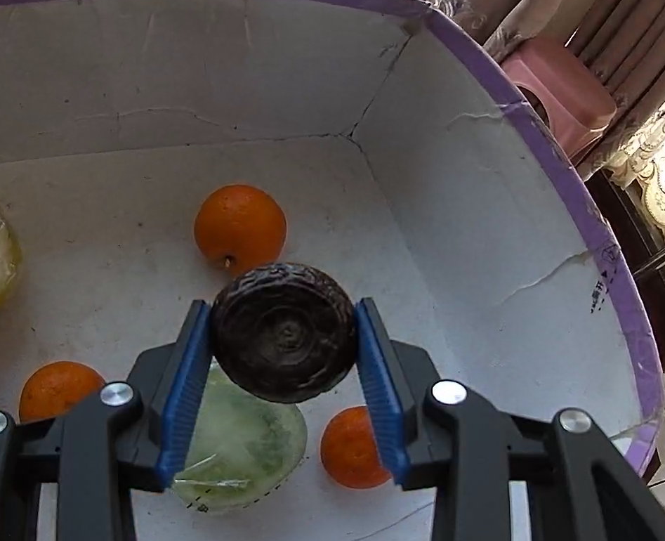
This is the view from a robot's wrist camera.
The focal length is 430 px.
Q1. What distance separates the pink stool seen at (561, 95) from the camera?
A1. 818mm

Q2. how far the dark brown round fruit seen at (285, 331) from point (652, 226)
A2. 1743mm

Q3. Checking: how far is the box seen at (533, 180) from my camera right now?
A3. 192mm

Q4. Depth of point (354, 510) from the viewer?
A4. 188mm

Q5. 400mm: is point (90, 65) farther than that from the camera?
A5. no

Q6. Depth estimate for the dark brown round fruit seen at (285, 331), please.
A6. 112mm

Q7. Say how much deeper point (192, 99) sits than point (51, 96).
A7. 44mm

